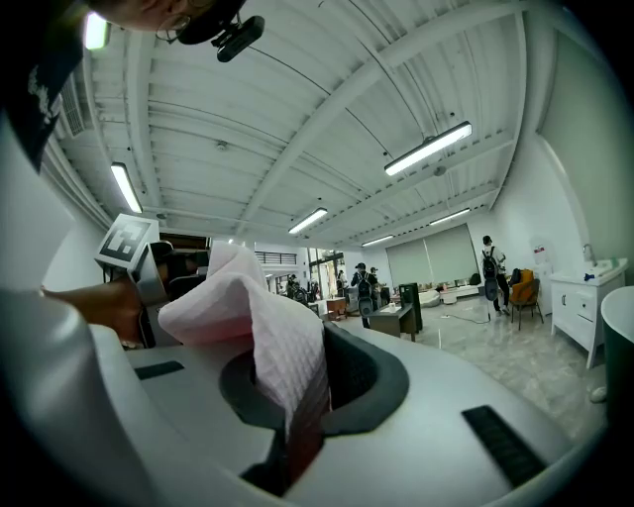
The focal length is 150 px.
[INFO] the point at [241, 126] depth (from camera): 1.28 meters
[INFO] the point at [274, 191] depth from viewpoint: 2.57 meters
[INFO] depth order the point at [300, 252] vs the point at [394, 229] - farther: the point at [300, 252]
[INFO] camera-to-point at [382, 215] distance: 3.96 meters
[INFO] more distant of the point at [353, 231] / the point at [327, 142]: the point at [353, 231]
